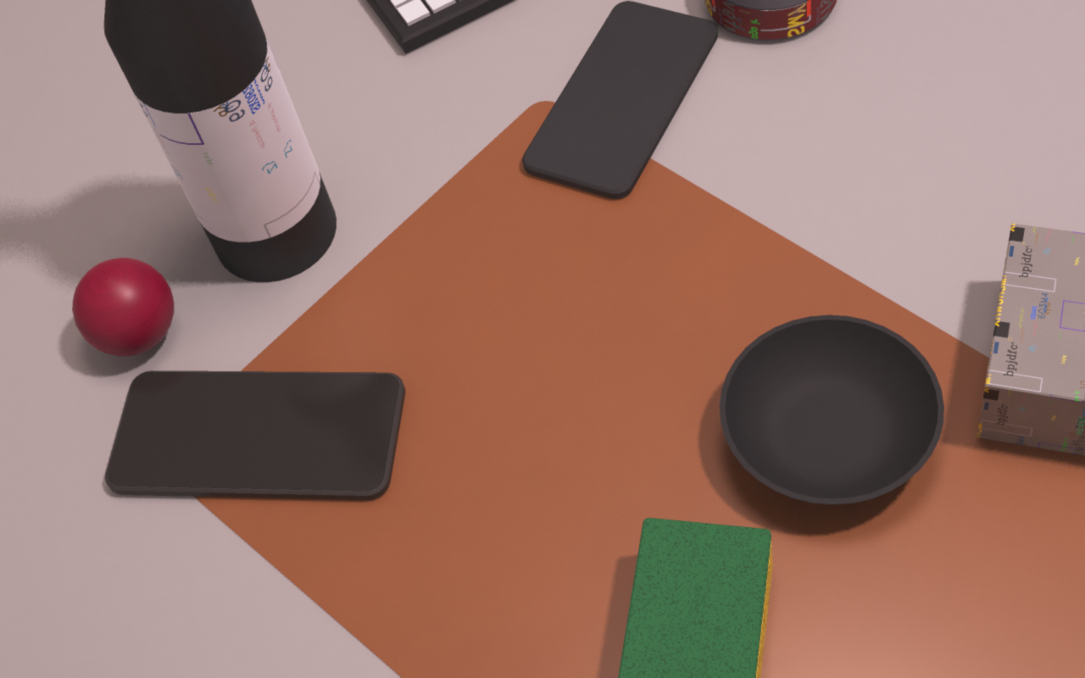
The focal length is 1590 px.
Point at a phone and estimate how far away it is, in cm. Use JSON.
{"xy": [620, 99], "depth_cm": 97.5}
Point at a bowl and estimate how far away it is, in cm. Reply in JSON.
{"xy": [831, 409], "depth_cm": 83.8}
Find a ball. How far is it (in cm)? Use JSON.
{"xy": [123, 307], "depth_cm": 88.5}
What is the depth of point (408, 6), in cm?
103.5
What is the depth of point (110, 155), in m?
1.021
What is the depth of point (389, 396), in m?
0.877
